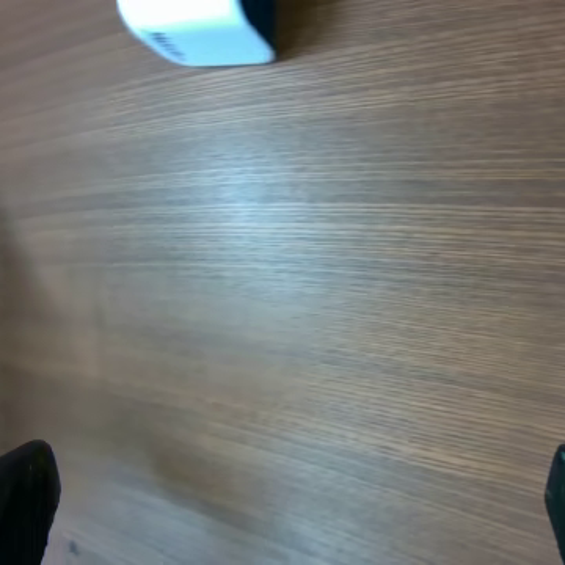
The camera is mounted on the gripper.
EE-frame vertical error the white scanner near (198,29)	up by 3 in
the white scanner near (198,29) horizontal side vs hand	left
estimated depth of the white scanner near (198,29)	12 in
